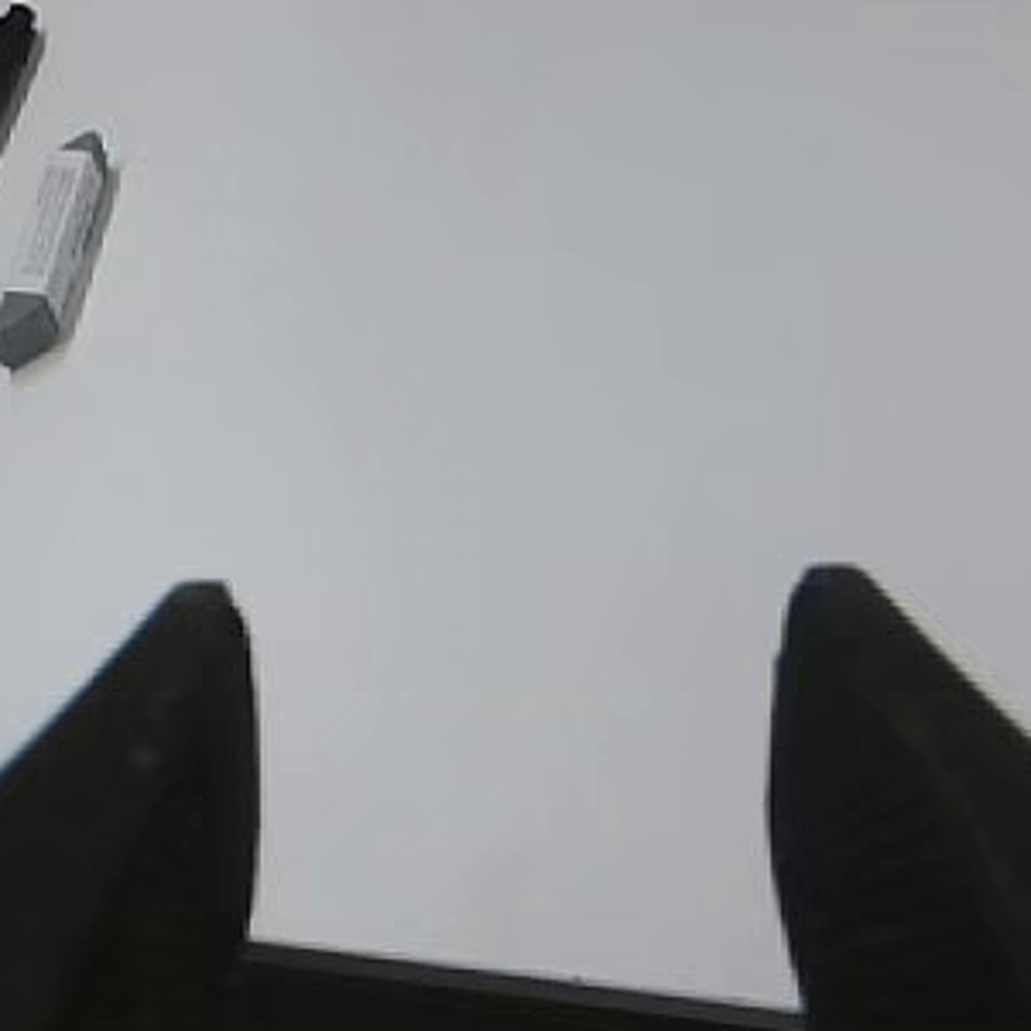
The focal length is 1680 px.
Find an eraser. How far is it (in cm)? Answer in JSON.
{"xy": [39, 306], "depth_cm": 39.1}
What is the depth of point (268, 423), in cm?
39.0
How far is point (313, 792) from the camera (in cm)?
34.2
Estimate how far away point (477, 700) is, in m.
0.352
